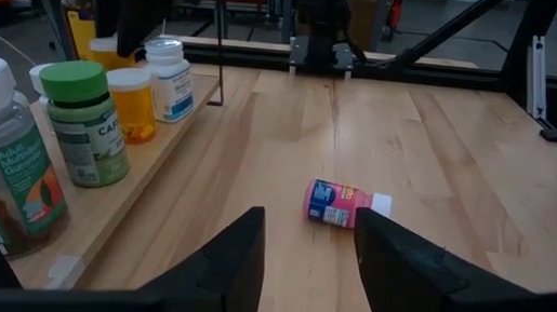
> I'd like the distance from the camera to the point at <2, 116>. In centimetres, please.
19.9 cm
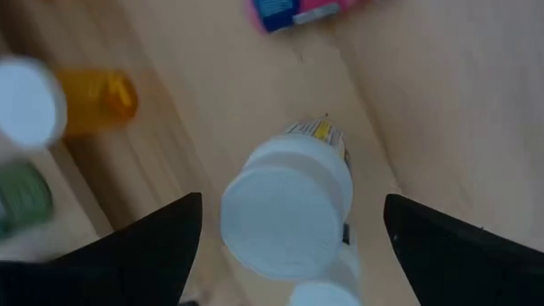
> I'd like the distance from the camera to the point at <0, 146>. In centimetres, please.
18.8 cm
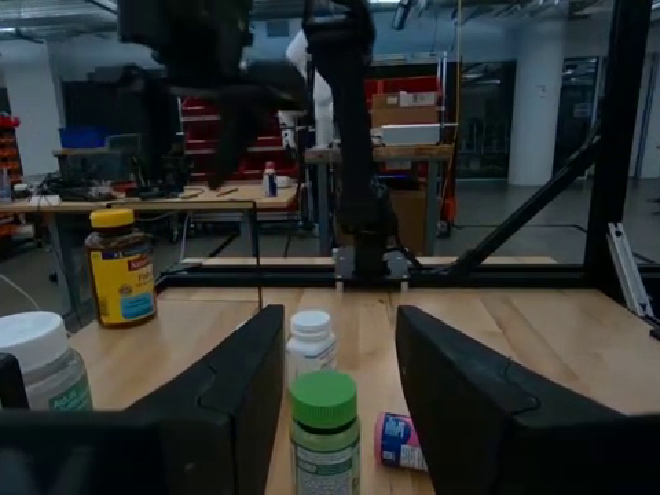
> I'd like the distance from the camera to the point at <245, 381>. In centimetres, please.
6.6 cm
